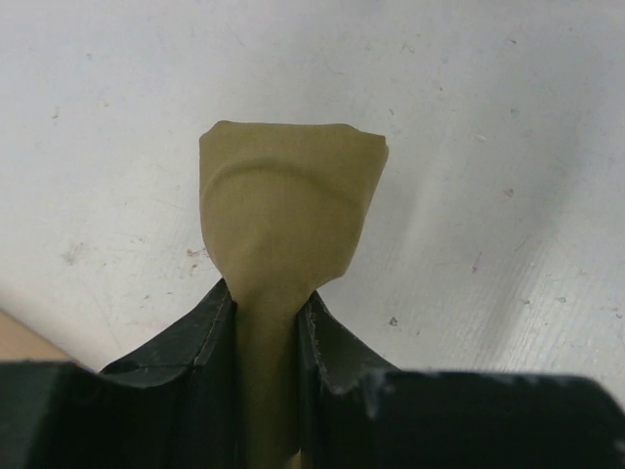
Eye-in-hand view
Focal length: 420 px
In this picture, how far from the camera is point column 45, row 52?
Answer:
Depth: 29.6 centimetres.
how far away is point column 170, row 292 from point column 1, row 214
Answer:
I'd say 15.2 centimetres.
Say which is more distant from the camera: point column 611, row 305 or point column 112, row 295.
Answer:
Point column 112, row 295, I'd say.
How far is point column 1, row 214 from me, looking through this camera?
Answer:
Close to 30.0 centimetres.
